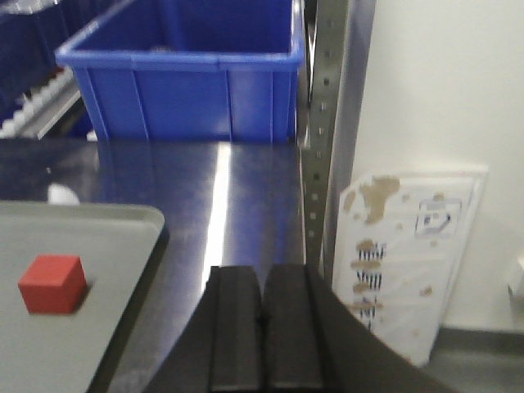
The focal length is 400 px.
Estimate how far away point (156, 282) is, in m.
0.371
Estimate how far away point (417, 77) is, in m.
0.765
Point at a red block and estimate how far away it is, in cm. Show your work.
Position in the image: (51, 286)
Edges: (52, 255), (52, 313)
Size in pixels = 313 - 255 = 58 px
Actual size ≈ 4.7 cm
Depth = focal length · actual size / size in pixels = 400 · 4.7 / 58 = 32.4 cm
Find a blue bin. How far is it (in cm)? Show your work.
Position in the image: (172, 70)
Edges: (74, 70), (297, 70)
Size in pixels = 297 - 74 = 223 px
Actual size ≈ 31.7 cm
Depth = focal length · actual size / size in pixels = 400 · 31.7 / 223 = 56.9 cm
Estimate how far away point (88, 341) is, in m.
0.316
